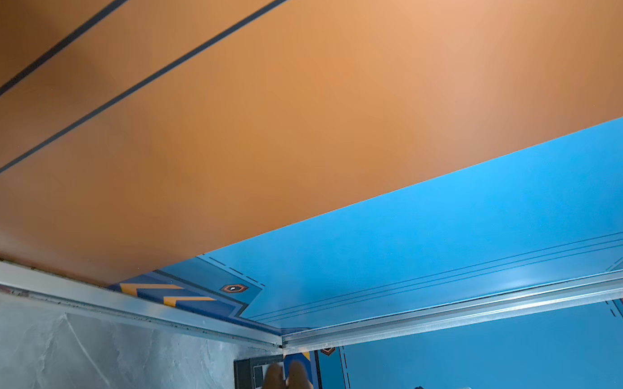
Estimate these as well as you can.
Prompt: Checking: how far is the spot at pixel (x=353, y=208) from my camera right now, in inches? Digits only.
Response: 12.9

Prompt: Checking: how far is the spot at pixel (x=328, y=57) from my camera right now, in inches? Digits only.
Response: 7.1

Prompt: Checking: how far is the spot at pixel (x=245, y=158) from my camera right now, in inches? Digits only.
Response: 9.4

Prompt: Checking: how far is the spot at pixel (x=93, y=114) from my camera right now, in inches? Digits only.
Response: 7.2

